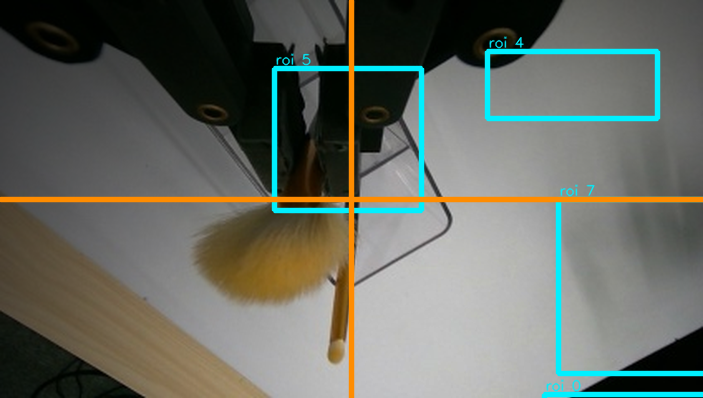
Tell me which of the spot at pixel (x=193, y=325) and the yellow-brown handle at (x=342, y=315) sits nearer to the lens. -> the yellow-brown handle at (x=342, y=315)
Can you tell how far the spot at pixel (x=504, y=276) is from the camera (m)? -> about 0.325m
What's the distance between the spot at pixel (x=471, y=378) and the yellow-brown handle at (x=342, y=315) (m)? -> about 0.297m
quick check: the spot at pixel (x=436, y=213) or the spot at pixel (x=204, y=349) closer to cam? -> the spot at pixel (x=436, y=213)
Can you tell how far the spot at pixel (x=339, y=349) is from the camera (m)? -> about 0.144m
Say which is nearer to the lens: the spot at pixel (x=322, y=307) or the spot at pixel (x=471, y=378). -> the spot at pixel (x=322, y=307)
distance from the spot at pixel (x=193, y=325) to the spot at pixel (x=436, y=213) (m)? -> about 0.228m
